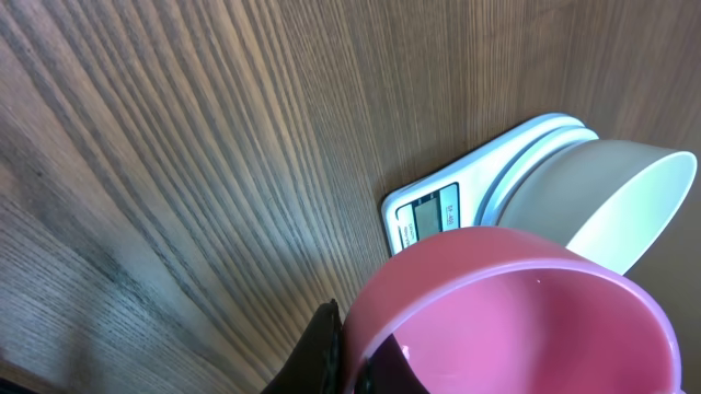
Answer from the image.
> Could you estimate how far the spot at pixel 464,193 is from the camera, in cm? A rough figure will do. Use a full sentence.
The distance from the camera to the spot at pixel 464,193 is 29 centimeters.
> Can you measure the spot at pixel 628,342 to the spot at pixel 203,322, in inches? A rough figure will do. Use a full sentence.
In the real scene, the spot at pixel 628,342 and the spot at pixel 203,322 are separated by 10 inches, point to point.
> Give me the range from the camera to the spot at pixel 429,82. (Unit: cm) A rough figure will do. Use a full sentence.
From where the picture was taken, the spot at pixel 429,82 is about 24 centimeters away.
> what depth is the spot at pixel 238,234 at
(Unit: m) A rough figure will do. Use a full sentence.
The range from the camera to the spot at pixel 238,234 is 0.23 meters.
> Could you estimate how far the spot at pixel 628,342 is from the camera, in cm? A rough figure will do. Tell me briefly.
The spot at pixel 628,342 sits 8 centimeters from the camera.
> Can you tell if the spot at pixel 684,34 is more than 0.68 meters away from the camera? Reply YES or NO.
NO
